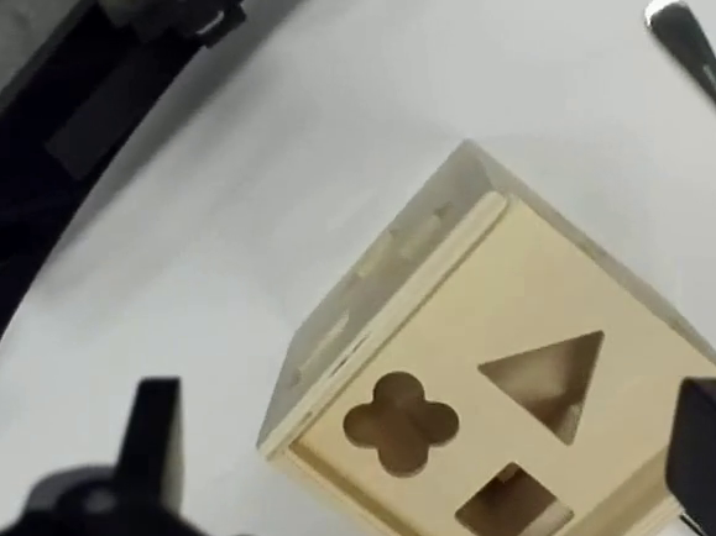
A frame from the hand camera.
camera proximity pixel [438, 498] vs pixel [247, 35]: pixel [438, 498]
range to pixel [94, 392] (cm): 50.4
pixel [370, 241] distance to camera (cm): 47.8
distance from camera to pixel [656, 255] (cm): 47.7
